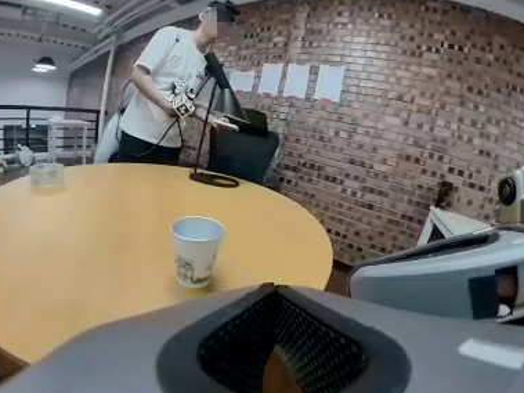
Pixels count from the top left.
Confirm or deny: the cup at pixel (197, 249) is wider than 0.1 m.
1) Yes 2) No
2) No
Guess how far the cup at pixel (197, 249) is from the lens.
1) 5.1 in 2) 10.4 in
2) 10.4 in
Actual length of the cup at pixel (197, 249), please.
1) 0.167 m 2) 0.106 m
2) 0.106 m
